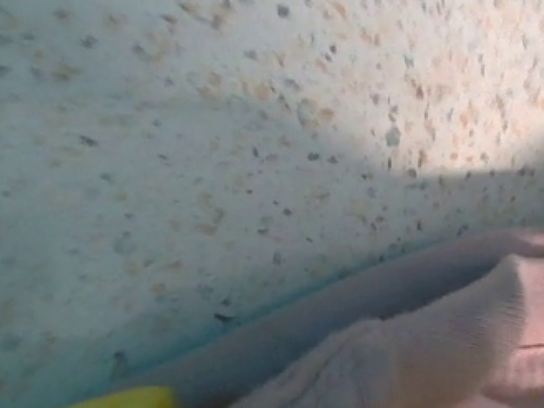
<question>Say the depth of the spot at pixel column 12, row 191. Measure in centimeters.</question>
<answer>approx. 12.0 cm</answer>
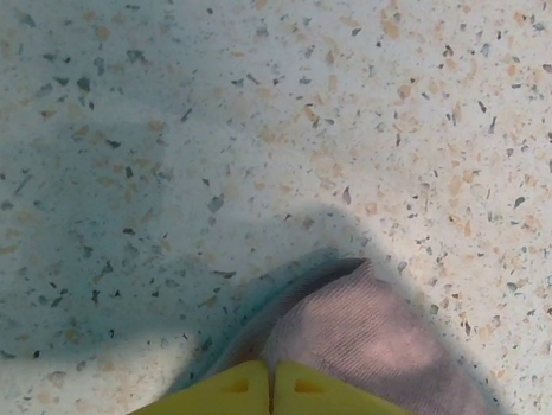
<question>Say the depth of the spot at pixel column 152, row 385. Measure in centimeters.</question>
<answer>approx. 10.2 cm</answer>
